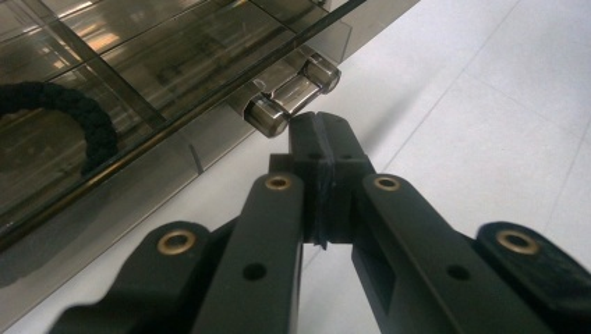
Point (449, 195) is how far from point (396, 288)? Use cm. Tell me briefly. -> I get 13.4 centimetres.
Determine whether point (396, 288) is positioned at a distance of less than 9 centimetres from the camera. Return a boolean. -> true
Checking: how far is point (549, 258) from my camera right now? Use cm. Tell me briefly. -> Roughly 5.9 centimetres from the viewpoint.
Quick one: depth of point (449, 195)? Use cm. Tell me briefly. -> Somewhere near 17.8 centimetres.
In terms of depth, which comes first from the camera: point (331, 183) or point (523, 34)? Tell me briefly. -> Point (331, 183), I think.
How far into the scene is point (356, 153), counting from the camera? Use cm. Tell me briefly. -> Approximately 9.3 centimetres.
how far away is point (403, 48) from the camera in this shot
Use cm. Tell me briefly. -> Somewhere near 23.7 centimetres.
